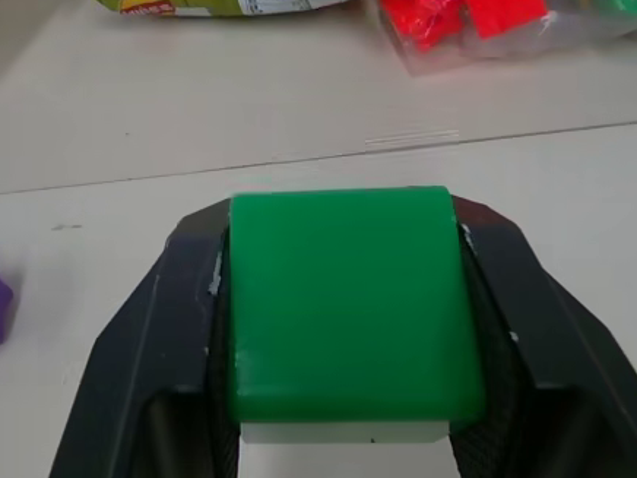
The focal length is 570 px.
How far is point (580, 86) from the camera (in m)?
0.250
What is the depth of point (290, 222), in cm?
7.3
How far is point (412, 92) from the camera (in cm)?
26.0
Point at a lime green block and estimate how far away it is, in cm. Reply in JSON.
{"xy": [354, 323], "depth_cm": 6.7}
